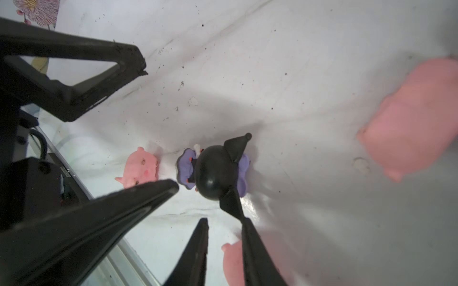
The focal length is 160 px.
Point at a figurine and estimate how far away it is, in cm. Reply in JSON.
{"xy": [213, 168], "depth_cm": 10.7}
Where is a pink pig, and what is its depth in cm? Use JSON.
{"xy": [411, 130], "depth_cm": 6.5}
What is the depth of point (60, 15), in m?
0.398
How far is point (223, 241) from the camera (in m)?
0.135
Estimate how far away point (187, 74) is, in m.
0.165
